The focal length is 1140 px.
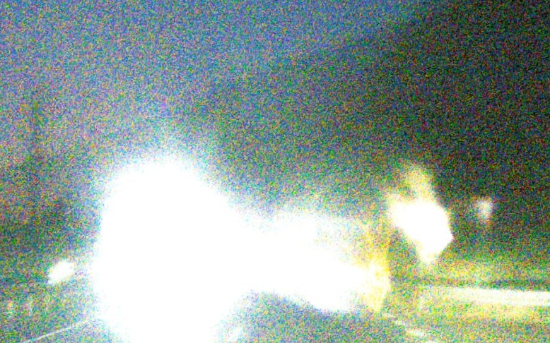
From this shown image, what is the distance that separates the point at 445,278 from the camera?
36289 mm

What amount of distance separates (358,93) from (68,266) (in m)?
11.5

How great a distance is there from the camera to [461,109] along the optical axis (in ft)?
119

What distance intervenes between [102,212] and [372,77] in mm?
11232

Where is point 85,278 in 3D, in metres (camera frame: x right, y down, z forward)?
(-4.89, 2.65, 29.95)

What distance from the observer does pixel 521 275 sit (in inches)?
1446

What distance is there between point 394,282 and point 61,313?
11.6 m

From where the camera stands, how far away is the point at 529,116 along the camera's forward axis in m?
35.1

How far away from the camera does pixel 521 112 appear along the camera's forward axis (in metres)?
35.3

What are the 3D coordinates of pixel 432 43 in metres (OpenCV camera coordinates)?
(5.01, -3.90, 36.42)

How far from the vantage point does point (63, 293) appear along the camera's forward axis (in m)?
29.9

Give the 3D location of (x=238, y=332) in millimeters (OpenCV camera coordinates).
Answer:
(-697, 2955, 21996)

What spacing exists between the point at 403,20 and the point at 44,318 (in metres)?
15.9

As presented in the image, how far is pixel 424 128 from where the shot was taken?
3653 centimetres

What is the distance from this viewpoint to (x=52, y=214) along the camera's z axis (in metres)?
33.1

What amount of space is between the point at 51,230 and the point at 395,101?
11408 mm

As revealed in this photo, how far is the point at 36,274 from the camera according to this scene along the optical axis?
30.2 metres

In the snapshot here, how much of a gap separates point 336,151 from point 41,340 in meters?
18.0
